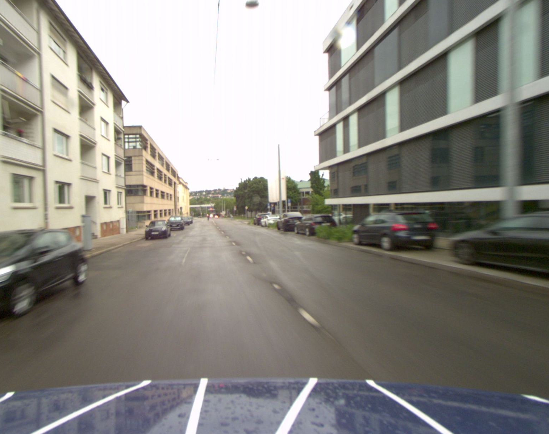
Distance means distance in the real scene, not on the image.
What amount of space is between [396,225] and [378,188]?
11.6 meters

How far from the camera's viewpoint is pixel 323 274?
896 cm

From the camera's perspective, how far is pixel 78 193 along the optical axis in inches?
689

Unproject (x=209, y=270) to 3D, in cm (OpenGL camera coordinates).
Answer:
(-205, -162, -960)

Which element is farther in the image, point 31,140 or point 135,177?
point 135,177

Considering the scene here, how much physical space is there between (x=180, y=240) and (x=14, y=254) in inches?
608

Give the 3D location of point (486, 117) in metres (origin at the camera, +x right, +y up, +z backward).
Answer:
(8.42, 4.13, -15.75)

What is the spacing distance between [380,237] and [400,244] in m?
0.99

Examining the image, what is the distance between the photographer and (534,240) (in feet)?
26.7

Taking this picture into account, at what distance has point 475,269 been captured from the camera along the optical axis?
991 cm

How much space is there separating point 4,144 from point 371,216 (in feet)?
75.7

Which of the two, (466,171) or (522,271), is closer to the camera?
(522,271)

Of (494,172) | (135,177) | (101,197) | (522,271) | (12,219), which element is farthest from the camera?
(135,177)

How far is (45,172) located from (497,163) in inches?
777

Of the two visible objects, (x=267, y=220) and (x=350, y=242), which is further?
(x=267, y=220)

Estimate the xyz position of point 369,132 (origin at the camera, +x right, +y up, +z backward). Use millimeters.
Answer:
(6342, 6019, -25154)

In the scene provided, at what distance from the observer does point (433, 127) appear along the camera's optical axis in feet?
60.1

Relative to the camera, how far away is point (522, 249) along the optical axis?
844 centimetres

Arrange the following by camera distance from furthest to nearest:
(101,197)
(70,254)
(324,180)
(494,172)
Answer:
(324,180) > (101,197) > (494,172) > (70,254)

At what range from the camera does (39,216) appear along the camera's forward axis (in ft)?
42.4

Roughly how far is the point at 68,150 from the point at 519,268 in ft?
63.9

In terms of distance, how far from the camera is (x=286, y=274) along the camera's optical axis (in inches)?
355

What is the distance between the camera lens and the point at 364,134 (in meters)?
26.1
